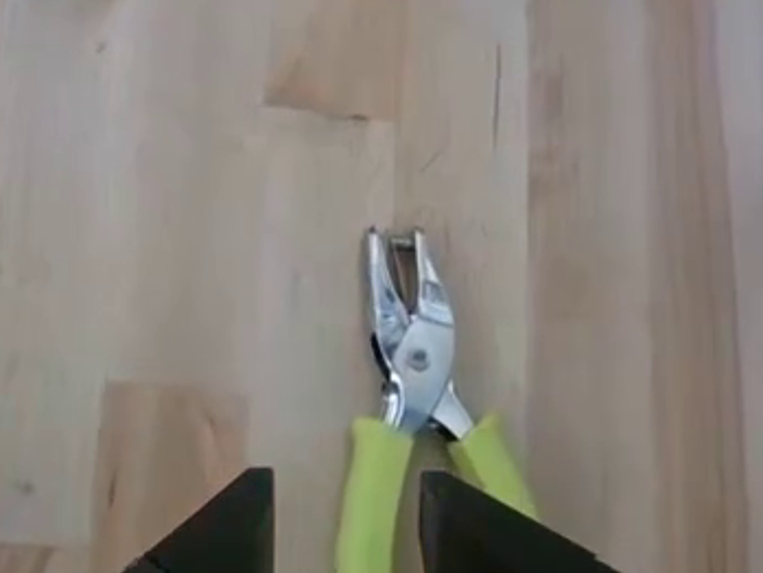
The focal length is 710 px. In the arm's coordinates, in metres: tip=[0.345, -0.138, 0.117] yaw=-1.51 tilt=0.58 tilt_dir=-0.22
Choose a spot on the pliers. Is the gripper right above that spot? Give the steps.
Pliers: pixel (412, 324)
Going straight down, the gripper lands at: (255, 510)
Offset right in the picture ≈ 0.047 m
Offset up in the picture ≈ 0.056 m
Picture right, in the arm's axes = (cos(yaw), sin(yaw)) = (cos(-1.51), sin(-1.51)) = (0.061, -0.998)
Picture up, in the arm's axes = (-sin(yaw), cos(yaw)) = (0.998, 0.061)
Move = offset right · picture right + offset up · picture up = 0.047 · (0.061, -0.998) + 0.056 · (0.998, 0.061) = (0.059, -0.043) m
Goal = tip + move = (0.345, -0.138) + (0.059, -0.043) = (0.404, -0.181) m
Length of the move = √(0.059² + (-0.043)²) = 0.073 m
Lined up (within 0.02 m)? 0.073 ≥ 0.02, so no
